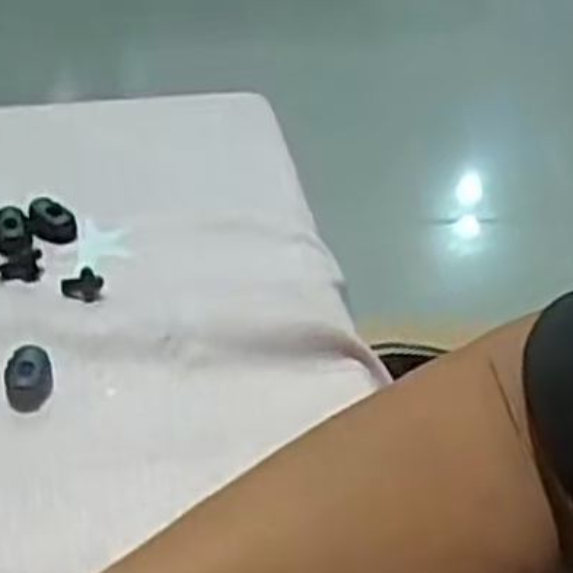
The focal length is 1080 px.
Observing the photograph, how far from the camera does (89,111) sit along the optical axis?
0.548 metres

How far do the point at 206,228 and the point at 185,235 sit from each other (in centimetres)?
1.0

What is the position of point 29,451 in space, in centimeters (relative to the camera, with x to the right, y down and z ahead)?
(-9.3, 6.0, 38.9)

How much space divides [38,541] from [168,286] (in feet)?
0.435

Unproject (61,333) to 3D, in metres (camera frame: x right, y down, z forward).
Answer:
(-0.090, 0.019, 0.432)

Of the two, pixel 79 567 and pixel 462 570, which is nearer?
pixel 462 570

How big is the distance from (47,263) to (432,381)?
20.1cm

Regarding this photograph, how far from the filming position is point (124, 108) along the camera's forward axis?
0.554 m

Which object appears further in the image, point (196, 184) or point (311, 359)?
point (196, 184)

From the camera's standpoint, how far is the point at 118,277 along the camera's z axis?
0.457 metres

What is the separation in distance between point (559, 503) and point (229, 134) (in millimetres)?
282

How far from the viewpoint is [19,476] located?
15.01 inches

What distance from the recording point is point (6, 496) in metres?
0.375

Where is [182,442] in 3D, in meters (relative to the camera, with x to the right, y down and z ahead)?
(-0.038, 0.058, 0.395)

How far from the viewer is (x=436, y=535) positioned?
30.4 cm

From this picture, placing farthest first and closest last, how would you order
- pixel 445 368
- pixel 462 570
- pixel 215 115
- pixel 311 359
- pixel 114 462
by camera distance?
pixel 215 115
pixel 311 359
pixel 114 462
pixel 445 368
pixel 462 570

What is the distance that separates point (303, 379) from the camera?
0.422 meters

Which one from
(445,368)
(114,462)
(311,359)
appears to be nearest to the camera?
(445,368)

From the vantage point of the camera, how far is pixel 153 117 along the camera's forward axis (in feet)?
1.806

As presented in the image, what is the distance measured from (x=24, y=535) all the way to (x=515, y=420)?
169mm

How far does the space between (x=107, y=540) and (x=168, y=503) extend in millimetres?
25

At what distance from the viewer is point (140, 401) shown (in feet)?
1.343

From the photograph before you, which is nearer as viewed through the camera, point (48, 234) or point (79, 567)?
point (79, 567)
